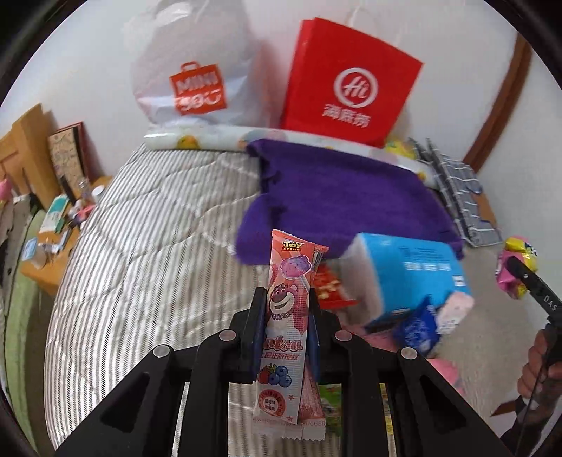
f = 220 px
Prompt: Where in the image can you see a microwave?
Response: Not in view.

Prompt: If you measured straight from pixel (462, 326) to pixel (342, 232) with a ruler, what would you get in millimetres? Digits only.
Response: 237

Prompt: Depth order question: does pixel (409, 198) come after pixel (177, 94) going away from the camera? Write 1 for yes and 0 for no.
Response: 1

Prompt: Where in the image do you see a grey striped quilt, and how far from the camera (in millimetres)?
Response: (140, 266), 190 mm

